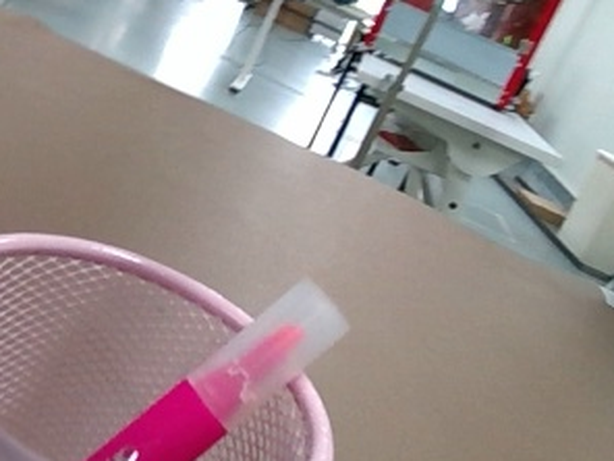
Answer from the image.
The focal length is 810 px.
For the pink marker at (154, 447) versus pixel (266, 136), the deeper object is pixel (266, 136).
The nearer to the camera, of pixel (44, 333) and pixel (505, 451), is pixel (44, 333).
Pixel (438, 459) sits 38cm from the camera.
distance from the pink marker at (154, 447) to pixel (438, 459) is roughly 25cm
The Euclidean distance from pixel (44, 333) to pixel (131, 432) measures 5cm.
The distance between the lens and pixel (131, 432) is 15cm.
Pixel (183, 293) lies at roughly 19cm from the camera.
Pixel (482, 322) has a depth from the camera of 58cm.
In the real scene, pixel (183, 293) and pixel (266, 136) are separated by 60cm, point to point.
